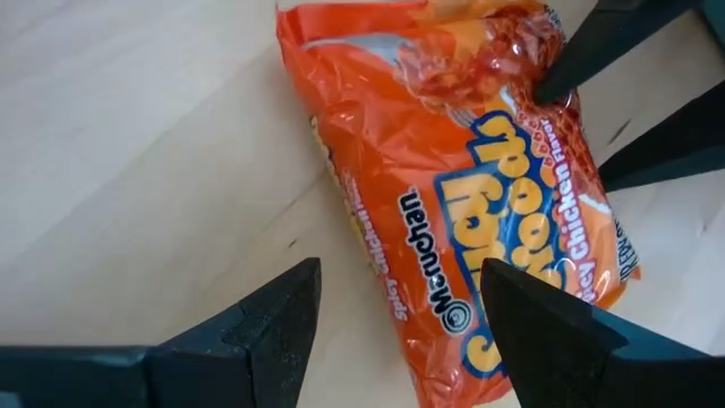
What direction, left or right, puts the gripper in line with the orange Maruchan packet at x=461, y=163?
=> The orange Maruchan packet at x=461, y=163? right.
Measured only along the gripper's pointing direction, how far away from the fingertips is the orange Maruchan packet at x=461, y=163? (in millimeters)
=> 25 millimeters along the approach axis.
